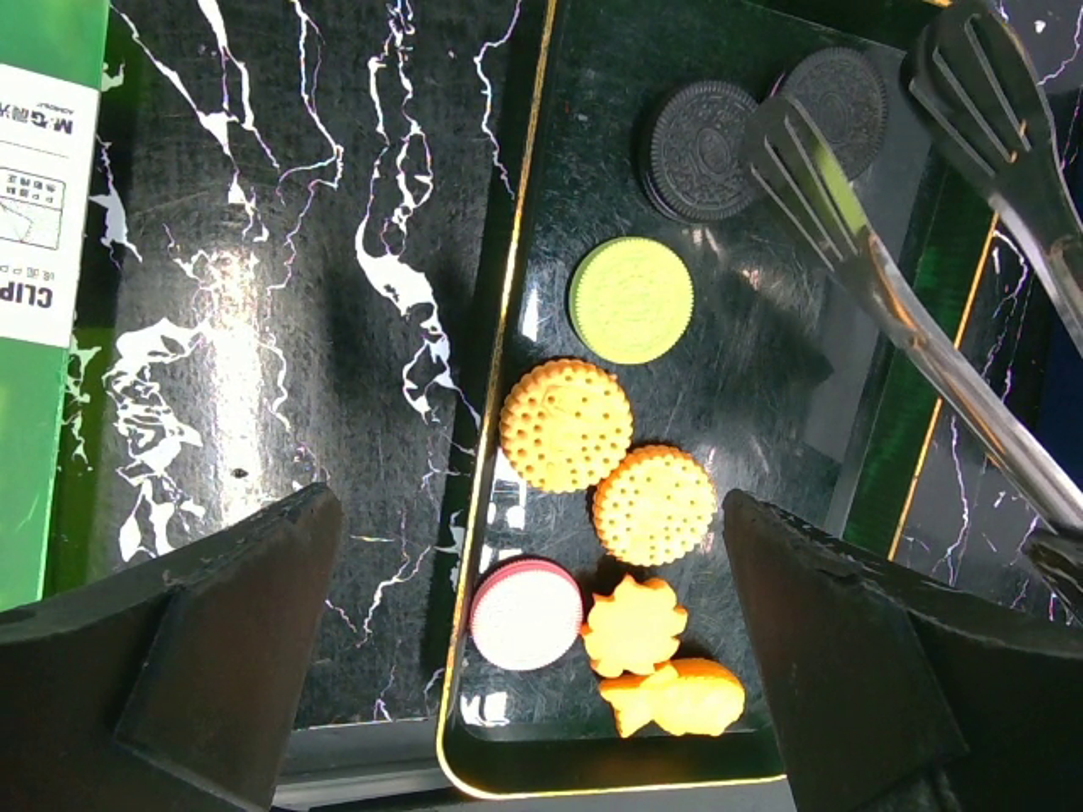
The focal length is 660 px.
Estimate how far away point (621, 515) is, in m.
0.25
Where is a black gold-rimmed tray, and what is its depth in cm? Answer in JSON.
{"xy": [784, 389], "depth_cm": 26.5}
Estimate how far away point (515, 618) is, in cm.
25.3
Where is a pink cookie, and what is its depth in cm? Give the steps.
Position in the image: (528, 604)
Endpoints: (471, 614), (581, 614)
Span in the image = 581 - 471 = 110 px
Physical span ≈ 4.3 cm
Distance from the camera = focal length * physical span / span in the image = 660 * 4.3 / 110 = 25.8 cm
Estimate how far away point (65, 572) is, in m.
0.22
